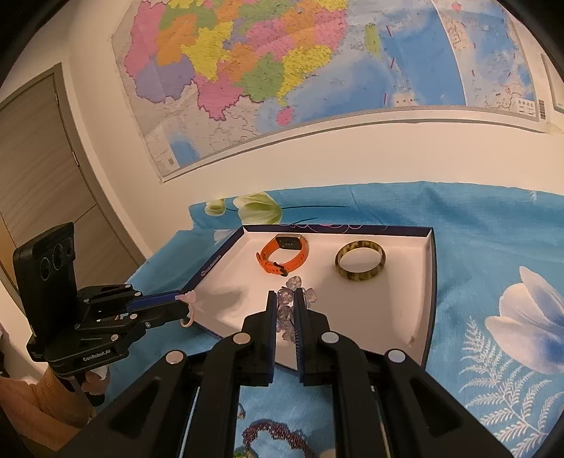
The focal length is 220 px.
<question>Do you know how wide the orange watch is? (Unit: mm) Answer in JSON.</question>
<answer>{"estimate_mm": 67}</answer>
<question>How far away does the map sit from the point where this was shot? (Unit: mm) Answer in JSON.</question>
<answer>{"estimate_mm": 296}</answer>
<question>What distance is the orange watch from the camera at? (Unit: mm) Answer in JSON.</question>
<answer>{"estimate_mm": 310}</answer>
